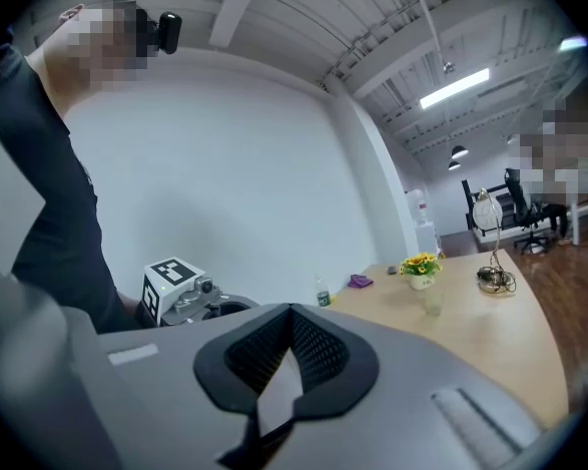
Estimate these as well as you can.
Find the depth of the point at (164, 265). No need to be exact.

19cm

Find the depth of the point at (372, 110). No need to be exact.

220cm

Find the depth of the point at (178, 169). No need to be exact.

55cm

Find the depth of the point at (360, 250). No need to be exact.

120cm

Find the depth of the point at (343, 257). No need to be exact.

106cm

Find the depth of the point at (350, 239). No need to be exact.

114cm

